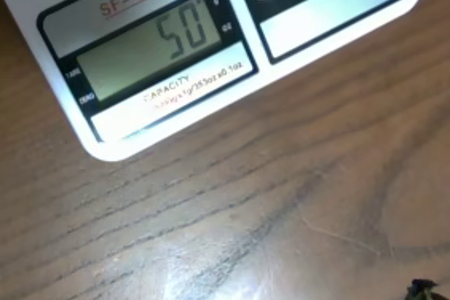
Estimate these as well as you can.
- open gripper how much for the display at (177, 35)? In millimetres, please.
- 19 millimetres
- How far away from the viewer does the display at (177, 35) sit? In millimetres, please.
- 191 millimetres
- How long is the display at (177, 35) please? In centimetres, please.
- 5.1 centimetres
